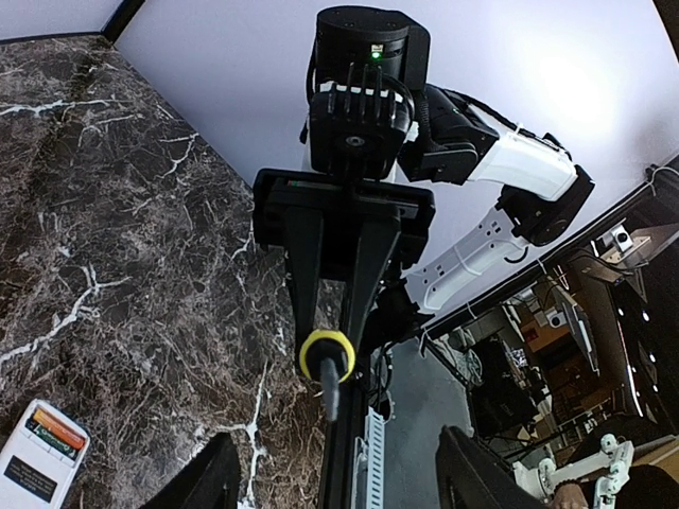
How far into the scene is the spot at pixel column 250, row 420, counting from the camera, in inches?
Approximately 14.3 inches.
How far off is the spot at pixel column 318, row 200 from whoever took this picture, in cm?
About 18.7 centimeters.
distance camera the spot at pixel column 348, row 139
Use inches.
It's 5.2 inches away.
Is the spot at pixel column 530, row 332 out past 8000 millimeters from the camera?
No
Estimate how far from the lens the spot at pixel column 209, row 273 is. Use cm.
The depth is 44.7 centimeters.
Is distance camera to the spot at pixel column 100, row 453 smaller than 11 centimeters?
No
